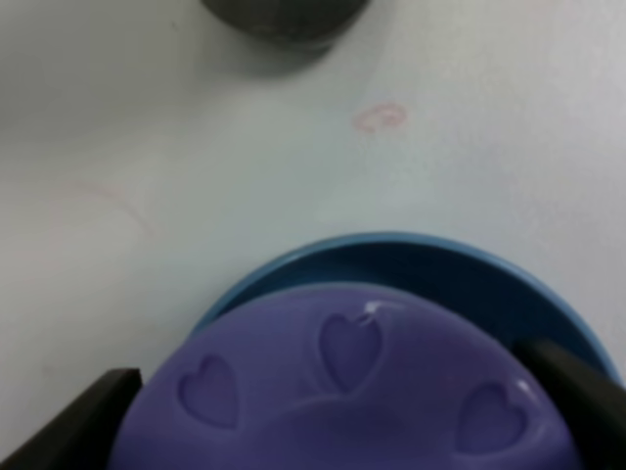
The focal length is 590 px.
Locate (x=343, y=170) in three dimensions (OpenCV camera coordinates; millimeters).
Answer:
(7, -20, 176)

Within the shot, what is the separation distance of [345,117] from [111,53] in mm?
74

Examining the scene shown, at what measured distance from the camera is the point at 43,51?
182 mm

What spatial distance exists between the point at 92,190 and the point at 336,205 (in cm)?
7.5

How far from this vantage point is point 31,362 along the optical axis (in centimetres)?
18.8

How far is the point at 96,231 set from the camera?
18.4 centimetres

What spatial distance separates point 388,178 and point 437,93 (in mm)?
28

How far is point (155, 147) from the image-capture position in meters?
0.181

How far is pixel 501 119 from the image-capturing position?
0.172 meters

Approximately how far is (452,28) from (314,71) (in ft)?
0.136

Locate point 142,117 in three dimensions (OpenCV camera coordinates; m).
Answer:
(-0.053, -0.036, 0.181)

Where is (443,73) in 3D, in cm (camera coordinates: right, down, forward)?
(3.6, -4.8, 17.2)

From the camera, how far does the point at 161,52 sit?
0.587ft

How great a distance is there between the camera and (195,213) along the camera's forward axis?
181 mm

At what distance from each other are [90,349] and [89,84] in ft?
0.265

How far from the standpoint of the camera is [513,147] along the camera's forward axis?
17.2 centimetres

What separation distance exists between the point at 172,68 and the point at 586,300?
0.456ft

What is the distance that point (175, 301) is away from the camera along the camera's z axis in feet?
0.598
